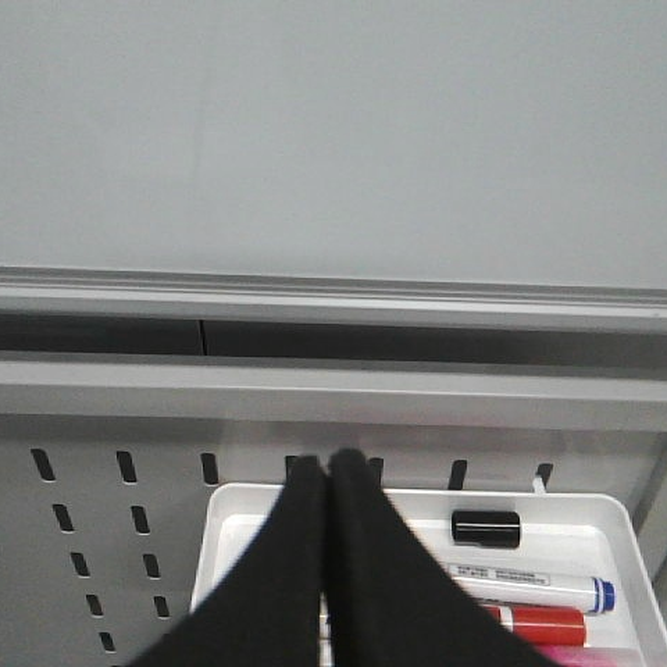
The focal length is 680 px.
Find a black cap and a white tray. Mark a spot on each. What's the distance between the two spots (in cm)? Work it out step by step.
Black cap: pixel (484, 525), depth ≈ 33.5 cm
White tray: pixel (620, 534), depth ≈ 32.7 cm
Offset across the image ≈ 6.3 cm
Depth offset = 33.5 − 32.7 = 0.8 cm
Total distance = √(offset across the image² + depth offset²) = √(6.3² + 0.8²) = 6.4 cm
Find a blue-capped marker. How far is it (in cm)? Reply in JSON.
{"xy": [537, 585], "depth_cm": 30.5}
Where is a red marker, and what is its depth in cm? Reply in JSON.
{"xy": [537, 623], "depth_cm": 29.0}
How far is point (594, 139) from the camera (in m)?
0.220
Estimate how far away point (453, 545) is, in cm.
33.2
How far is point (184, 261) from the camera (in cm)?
25.2
